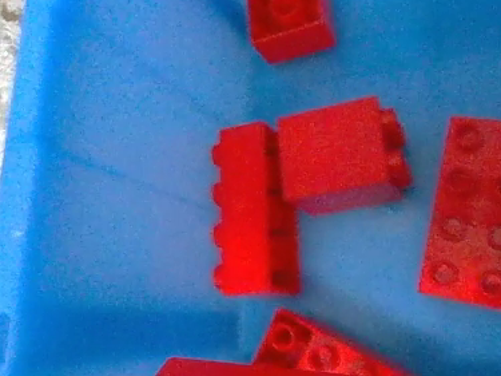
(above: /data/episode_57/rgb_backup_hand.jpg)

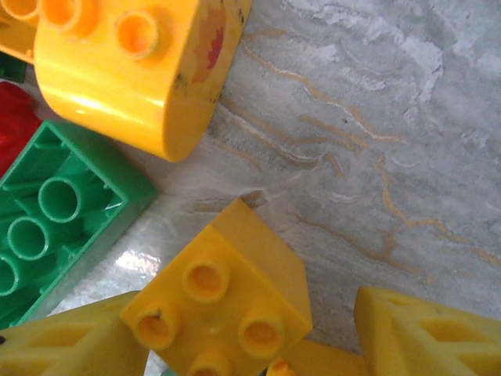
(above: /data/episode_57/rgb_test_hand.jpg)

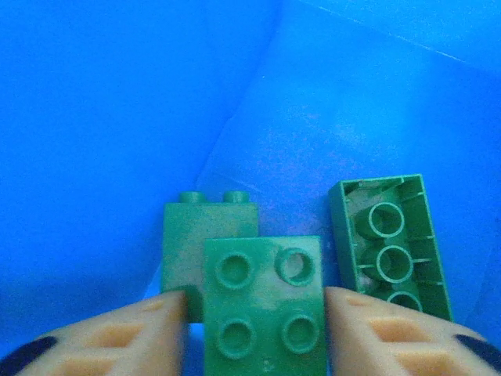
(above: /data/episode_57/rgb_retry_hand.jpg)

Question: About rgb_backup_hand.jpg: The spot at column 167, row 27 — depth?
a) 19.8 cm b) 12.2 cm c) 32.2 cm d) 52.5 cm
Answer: a

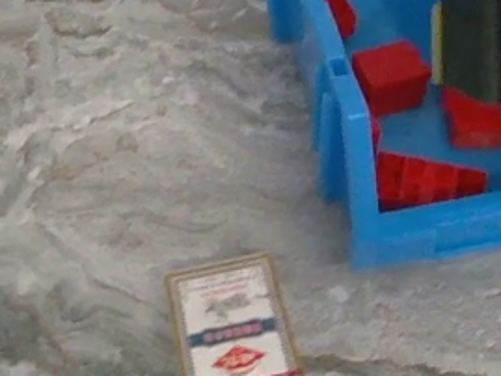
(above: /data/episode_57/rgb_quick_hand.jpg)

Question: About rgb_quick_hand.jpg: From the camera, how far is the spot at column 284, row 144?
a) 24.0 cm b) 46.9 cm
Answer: b

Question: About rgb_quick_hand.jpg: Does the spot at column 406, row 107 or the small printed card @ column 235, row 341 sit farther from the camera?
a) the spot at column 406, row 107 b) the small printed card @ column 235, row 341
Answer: a

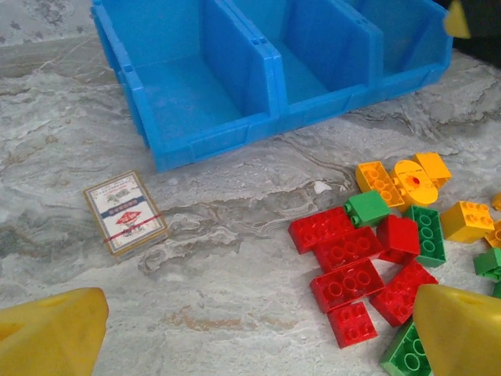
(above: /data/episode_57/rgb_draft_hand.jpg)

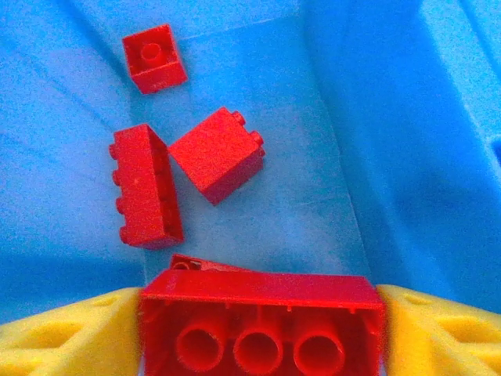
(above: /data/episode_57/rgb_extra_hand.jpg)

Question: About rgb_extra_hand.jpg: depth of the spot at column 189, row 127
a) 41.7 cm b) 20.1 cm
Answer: b

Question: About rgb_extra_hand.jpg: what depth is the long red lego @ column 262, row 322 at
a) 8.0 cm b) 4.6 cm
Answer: a

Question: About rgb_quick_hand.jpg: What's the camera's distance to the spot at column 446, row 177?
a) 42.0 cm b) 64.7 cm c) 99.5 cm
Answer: a

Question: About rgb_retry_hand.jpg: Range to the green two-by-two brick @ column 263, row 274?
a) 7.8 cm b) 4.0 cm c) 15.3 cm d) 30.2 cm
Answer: a

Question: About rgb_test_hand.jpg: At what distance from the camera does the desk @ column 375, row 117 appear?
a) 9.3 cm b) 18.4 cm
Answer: a

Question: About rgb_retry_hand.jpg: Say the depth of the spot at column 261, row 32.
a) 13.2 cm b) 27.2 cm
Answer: a

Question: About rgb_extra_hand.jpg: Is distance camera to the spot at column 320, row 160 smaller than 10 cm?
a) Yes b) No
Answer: b

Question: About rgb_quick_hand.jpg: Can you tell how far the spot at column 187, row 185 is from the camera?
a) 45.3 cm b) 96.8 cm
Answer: a

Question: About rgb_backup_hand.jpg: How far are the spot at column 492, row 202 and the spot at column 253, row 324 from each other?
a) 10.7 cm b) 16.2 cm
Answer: a

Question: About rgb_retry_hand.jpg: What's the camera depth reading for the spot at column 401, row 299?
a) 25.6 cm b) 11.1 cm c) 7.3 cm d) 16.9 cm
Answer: b

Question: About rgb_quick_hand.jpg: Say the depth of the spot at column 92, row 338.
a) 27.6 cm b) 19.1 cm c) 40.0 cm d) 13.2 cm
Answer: c

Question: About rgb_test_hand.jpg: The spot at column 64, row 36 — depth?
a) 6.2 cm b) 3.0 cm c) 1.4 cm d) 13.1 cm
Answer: a

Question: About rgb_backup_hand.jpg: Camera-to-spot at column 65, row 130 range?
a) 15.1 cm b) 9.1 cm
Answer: a

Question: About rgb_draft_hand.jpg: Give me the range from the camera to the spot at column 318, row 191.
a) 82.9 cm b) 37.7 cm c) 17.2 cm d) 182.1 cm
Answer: b

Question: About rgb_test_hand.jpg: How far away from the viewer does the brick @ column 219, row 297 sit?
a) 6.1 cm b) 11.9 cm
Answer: a

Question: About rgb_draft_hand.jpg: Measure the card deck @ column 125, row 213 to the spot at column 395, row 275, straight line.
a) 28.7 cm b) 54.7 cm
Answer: a

